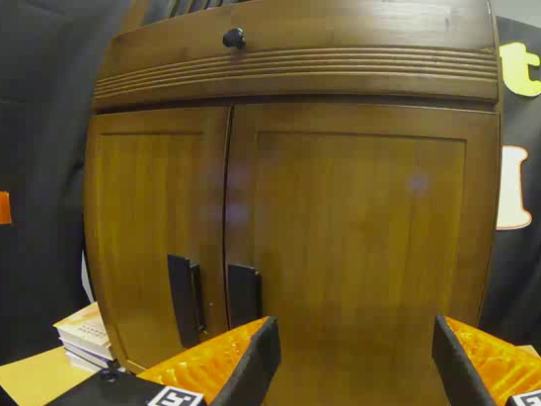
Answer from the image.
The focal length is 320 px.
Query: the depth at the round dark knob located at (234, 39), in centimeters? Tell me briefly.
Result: Approximately 31.8 cm.
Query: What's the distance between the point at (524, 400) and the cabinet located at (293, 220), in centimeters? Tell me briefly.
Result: approx 28.0 cm
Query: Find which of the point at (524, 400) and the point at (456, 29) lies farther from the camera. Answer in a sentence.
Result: It would be the point at (456, 29).
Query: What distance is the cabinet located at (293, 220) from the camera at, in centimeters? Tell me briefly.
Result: 32.4 cm.
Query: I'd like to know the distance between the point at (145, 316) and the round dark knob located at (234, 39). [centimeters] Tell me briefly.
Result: Best guess: 45.5 cm.
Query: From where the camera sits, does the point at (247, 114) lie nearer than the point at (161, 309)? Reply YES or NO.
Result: YES
